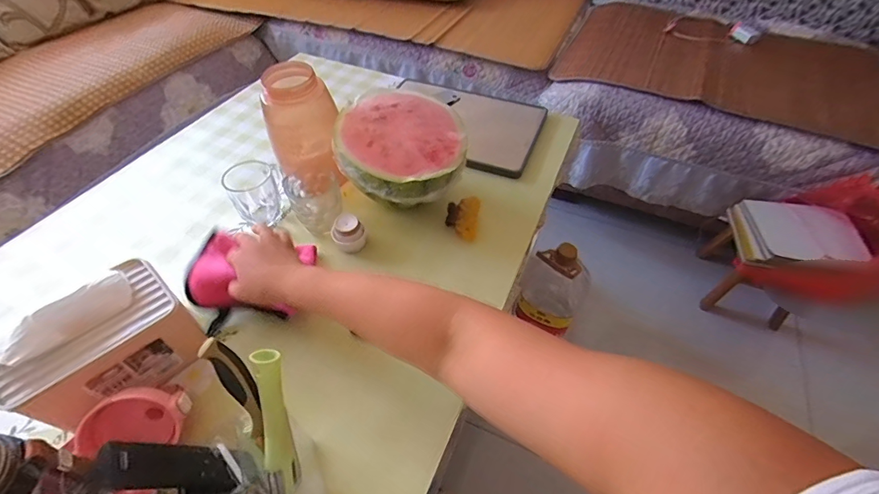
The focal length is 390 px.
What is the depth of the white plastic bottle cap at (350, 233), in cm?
61.2
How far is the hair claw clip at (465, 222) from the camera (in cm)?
65.2
